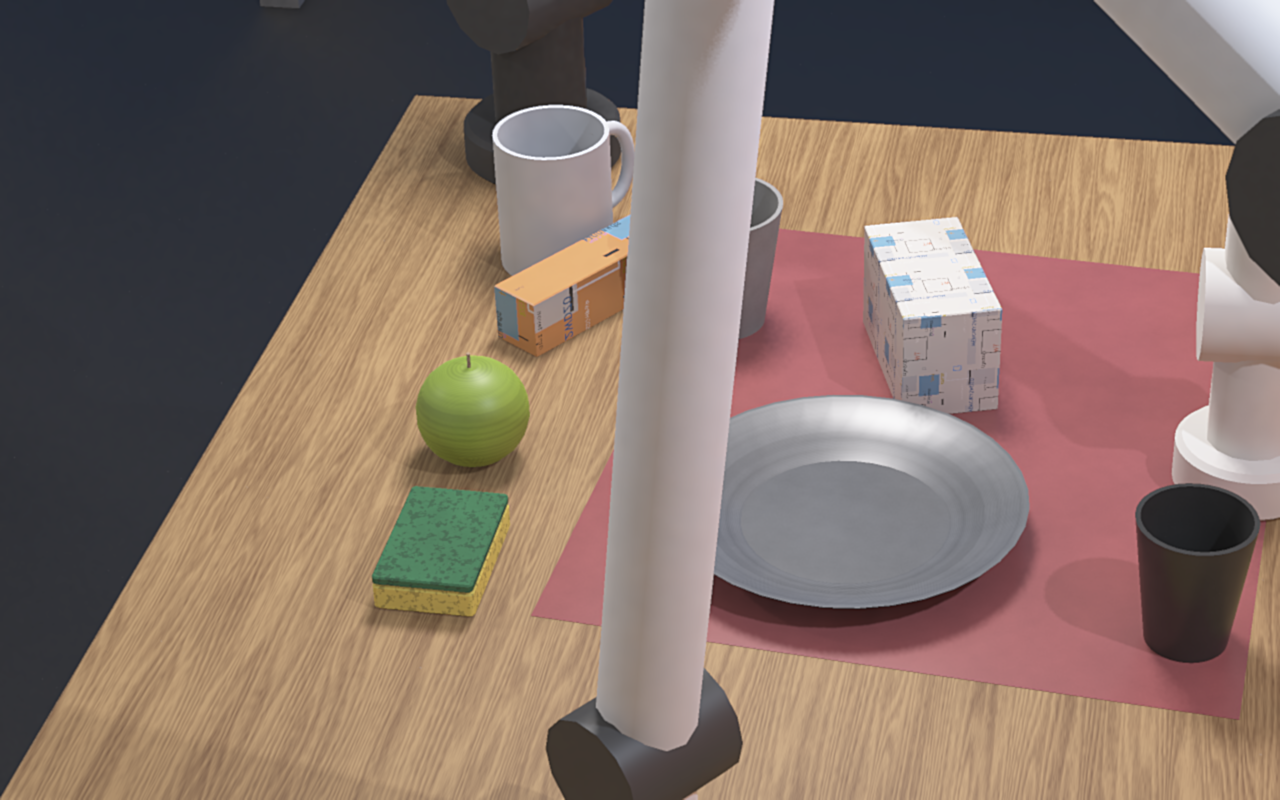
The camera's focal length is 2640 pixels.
Operator: Find the depth of the cup seen at (1192, 567).
Robot: about 1.5 m
Operator: Find the depth of the plate seen at (863, 502).
Robot: about 1.7 m
Operator: Find the depth of the sponge seen at (441, 551).
Robot: about 1.6 m
Operator: Find the depth of the spot at (147, 218).
Robot: about 3.6 m
Operator: Find the depth of the spot at (1180, 99).
Robot: about 3.8 m
Operator: Find the depth of the box seen at (932, 315).
Robot: about 1.7 m
Operator: i need the depth for the spot at (280, 469)
Robot: about 1.7 m
